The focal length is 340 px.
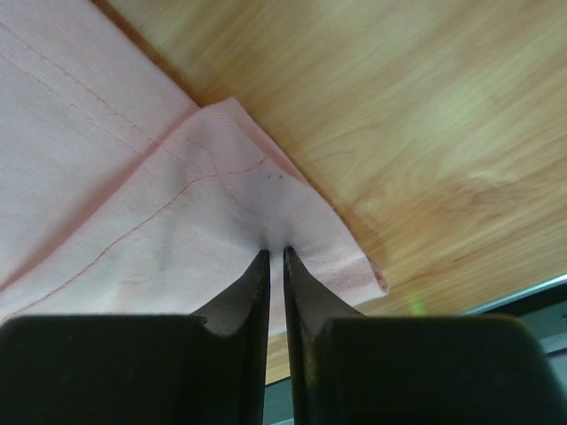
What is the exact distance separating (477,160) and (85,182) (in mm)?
133

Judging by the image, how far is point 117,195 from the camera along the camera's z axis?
0.113 meters

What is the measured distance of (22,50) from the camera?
0.252 ft

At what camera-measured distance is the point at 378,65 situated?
0.090m

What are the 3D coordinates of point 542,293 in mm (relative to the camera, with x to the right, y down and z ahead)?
(166, 52, 214)

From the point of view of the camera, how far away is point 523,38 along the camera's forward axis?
0.290 ft

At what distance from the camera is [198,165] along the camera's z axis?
10.8 centimetres

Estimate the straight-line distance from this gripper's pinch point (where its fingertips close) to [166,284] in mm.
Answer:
53

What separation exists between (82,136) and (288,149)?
0.059 m

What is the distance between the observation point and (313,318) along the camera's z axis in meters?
0.077

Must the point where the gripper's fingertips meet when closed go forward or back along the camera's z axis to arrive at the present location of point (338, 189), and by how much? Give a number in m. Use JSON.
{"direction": "back", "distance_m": 0.025}

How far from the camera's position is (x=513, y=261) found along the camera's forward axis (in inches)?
7.18

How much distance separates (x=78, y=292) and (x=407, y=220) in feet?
0.481

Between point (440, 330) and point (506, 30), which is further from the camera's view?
point (506, 30)

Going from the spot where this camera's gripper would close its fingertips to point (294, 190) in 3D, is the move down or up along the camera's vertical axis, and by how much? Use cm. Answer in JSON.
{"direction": "up", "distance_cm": 2.7}

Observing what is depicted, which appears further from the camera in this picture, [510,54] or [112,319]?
[510,54]

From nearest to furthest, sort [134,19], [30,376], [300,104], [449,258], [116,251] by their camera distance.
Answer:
[30,376] < [134,19] < [300,104] < [116,251] < [449,258]

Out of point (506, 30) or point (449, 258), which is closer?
point (506, 30)

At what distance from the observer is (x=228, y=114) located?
96 mm

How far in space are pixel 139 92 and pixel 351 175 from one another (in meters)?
0.071

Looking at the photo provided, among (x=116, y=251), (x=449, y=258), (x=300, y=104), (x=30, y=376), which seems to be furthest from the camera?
(x=449, y=258)

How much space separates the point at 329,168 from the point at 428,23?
0.050 m

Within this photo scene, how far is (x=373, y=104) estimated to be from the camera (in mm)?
99

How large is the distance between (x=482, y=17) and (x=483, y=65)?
0.046 feet

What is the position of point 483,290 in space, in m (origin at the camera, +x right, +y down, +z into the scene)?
(0.124, 0.049, 0.206)

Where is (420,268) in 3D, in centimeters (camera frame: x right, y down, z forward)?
(7.2, 3.0, 17.6)

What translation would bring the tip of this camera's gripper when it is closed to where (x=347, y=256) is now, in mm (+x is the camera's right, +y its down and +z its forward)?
(32, 0, 7)
